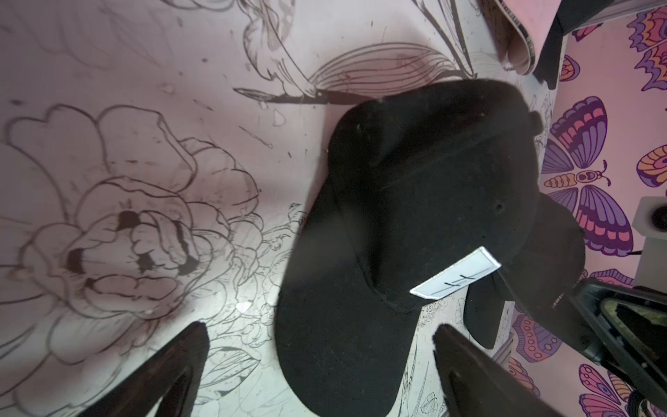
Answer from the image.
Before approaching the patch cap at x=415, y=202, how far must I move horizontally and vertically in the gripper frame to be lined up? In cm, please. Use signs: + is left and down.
[-5.2, -3.0]
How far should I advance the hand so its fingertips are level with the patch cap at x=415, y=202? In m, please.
0.054
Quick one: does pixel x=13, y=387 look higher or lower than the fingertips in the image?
lower
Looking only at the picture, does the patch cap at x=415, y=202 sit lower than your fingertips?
no
